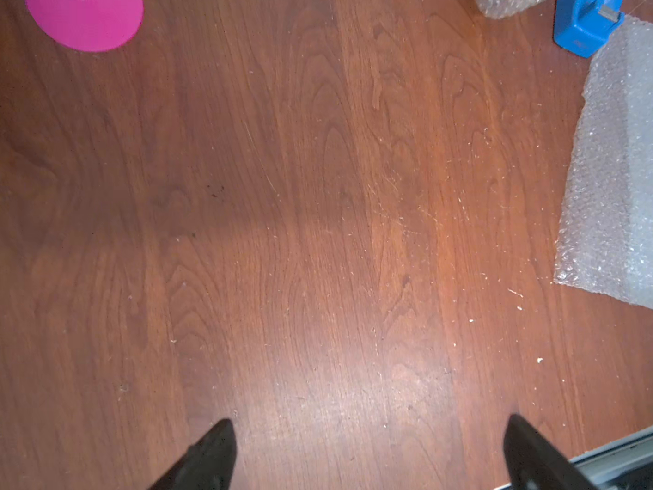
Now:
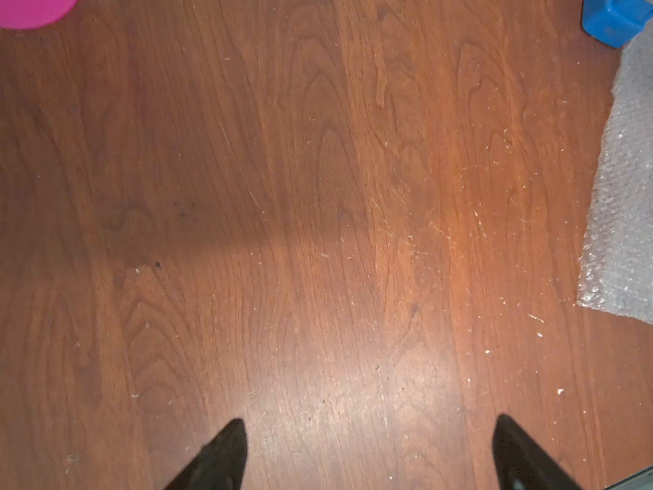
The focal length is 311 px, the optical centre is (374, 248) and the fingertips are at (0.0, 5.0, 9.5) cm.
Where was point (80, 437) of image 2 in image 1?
[130, 371]
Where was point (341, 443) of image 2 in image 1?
[341, 392]
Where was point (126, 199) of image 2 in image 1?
[170, 182]
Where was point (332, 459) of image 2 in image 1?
[333, 406]
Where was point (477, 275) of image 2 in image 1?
[461, 253]
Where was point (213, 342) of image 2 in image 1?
[236, 300]
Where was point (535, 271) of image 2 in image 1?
[514, 251]
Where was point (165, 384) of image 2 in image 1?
[197, 333]
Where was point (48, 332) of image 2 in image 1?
[108, 285]
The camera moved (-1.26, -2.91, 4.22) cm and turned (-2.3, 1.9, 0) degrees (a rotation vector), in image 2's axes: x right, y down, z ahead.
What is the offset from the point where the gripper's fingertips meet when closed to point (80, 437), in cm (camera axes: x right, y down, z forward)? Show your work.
Match in image 1: (130, 371)
Lens distortion: small
Without the rotation = (130, 371) rotated by (2.3, -1.9, 0) degrees = (117, 360)
Disparity in y = 360 − 437 = -77 px
Pixels from centre = 360 − 248 = 112 px
Depth = (focal length × move down − pixels from centre × move ahead) ÷ disparity = (311 × (-2.91) − 112 × 4.22) ÷ (-77) = (-905.01 − 472.64) ÷ (-77) = -1377.65 ÷ (-77) = 17.9 cm
Right of the camera ≈ -17.0 cm
Down from the camera ≈ 10.2 cm
From the fingertips = (right, down, depth) − fingertips = (-17.0, 10.2, 17.9) − (0.0, 5.0, 9.5) = (-17.0, 5.2, 8.4) cm
Between the fingers? no
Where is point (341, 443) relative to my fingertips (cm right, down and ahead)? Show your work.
Match in image 1: (341, 392)
Lens distortion: small
Without the rotation = (341, 392) rotated by (2.3, -1.9, 0) degrees = (331, 378)
Disparity in y = 378 − 443 = -65 px
Pixels from centre = 378 − 248 = 130 px
Depth = (focal length × move down − pixels from centre × move ahead) ÷ disparity = (311 × (-2.91) − 130 × 4.22) ÷ (-65) = (-905.01 − 548.6) ÷ (-65) = -1453.61 ÷ (-65) = 22.4 cm
Right of the camera ≈ -2.4 cm
Down from the camera ≈ 13.2 cm
From the fingertips = (right, down, depth) − fingertips = (-2.4, 13.2, 22.4) − (0.0, 5.0, 9.5) = (-2.4, 8.2, 12.9) cm
Between the fingers? no
